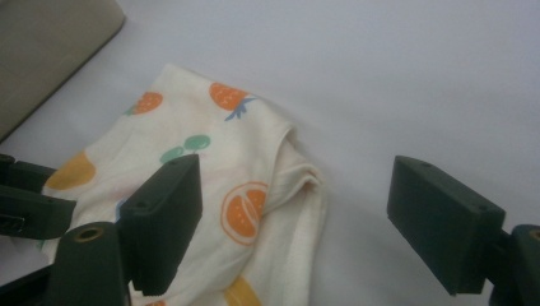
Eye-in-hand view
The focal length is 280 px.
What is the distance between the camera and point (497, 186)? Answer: The depth of point (497, 186) is 122 mm.
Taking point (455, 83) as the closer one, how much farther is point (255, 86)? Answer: The difference in camera distance, point (255, 86) minus point (455, 83), is 41 mm.
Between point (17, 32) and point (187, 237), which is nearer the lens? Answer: Between point (187, 237) and point (17, 32), the lens is nearest to point (187, 237).
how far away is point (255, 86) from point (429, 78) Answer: Measured point to point, point (429, 78) and point (255, 86) are 108 mm apart.
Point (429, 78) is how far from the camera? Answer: In camera coordinates, point (429, 78) has a depth of 159 mm.
